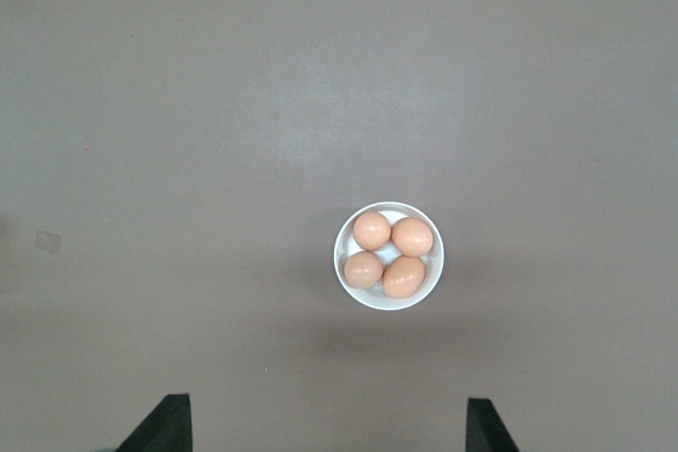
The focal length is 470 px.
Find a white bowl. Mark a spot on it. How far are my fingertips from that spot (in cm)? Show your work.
Where the fingertips would meet: at (332, 407), depth ≈ 16.4 cm
White bowl: at (394, 211), depth ≈ 53.7 cm
Forward = object depth - fingertip depth = 53.7 - 16.4 = 37.3 cm
Right of the fingertips ≈ 4.5 cm
Down from the fingertips ≈ -8.9 cm
Straight-line distance = √(forward² + right² + down²) = √(37.3² + 4.5² + (-8.9)²) = 38.6 cm
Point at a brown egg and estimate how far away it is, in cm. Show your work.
Position in the image: (404, 274)
Opposite edges: (383, 277), (424, 277)
Size in the image = 424 - 383 = 41 px
Real size ≈ 4.5 cm
Depth = focal length · real size / size in the image = 470 · 4.5 / 41 = 51.6 cm
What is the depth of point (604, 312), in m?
0.562
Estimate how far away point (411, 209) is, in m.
0.510
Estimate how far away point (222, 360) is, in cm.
57.5
